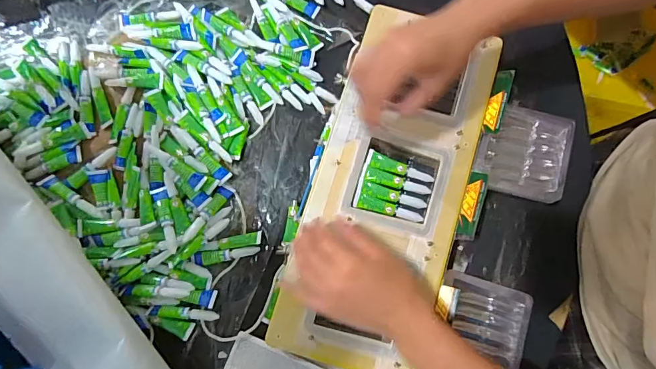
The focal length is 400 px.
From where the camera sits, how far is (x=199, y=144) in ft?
1.61

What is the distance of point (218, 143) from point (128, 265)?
0.17m

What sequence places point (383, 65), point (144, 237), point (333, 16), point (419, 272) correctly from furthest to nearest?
1. point (333, 16)
2. point (144, 237)
3. point (419, 272)
4. point (383, 65)

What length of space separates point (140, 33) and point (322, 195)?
1.036ft

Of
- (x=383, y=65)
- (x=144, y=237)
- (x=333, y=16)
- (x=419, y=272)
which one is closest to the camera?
(x=383, y=65)

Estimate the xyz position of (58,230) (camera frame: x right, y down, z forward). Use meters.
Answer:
(-0.286, 0.051, 0.449)

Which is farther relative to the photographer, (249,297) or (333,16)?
(333,16)

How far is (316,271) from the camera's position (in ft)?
1.21

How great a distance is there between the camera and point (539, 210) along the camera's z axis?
469 mm

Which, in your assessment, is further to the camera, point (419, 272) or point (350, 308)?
point (419, 272)

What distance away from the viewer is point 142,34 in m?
0.53

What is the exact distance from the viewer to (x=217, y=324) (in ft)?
1.54

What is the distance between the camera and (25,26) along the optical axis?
57.2 cm

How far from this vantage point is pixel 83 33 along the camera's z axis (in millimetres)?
575

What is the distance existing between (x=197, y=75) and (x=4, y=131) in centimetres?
24.3

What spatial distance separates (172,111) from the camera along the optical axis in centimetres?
50.2

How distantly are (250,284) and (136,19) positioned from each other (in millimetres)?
372

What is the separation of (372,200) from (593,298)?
26.7 cm

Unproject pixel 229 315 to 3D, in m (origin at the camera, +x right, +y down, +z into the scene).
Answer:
(-0.114, 0.156, 0.472)

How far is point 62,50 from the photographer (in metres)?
0.55

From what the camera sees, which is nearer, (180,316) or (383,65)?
(383,65)

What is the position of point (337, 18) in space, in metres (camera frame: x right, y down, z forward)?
(0.015, -0.221, 0.548)

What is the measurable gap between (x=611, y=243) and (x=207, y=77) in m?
0.50
